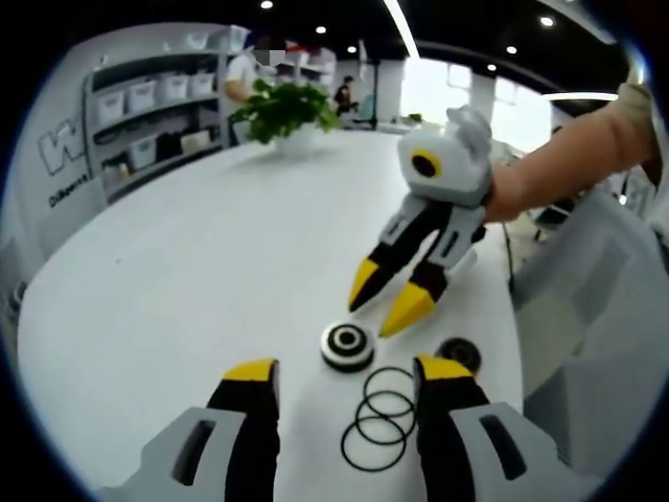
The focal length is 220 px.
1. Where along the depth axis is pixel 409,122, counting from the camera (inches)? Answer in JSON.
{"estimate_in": 135.1}
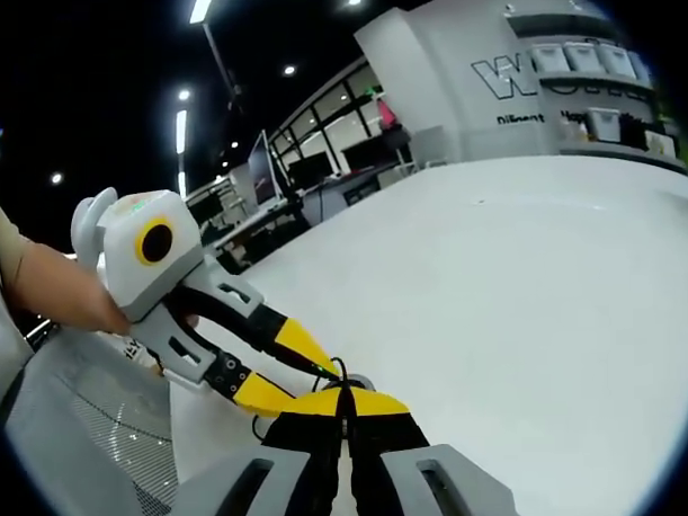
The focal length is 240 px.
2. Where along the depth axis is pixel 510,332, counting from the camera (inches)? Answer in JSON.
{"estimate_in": 5.5}
